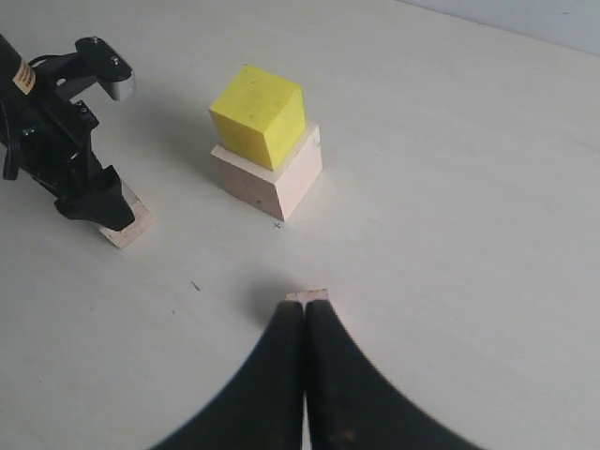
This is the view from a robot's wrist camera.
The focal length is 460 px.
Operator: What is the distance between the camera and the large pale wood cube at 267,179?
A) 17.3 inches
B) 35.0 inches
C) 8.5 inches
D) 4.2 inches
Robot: A
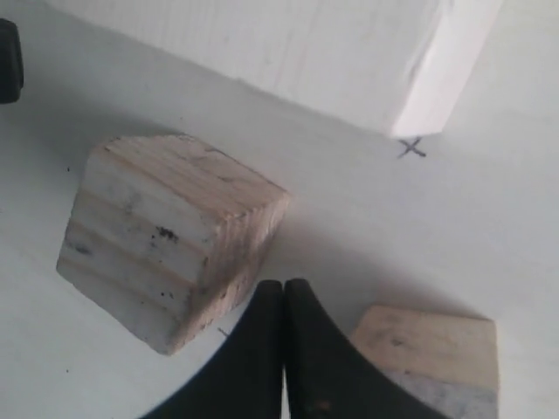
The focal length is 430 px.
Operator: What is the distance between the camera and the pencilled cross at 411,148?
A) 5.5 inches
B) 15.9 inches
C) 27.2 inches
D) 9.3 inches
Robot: A
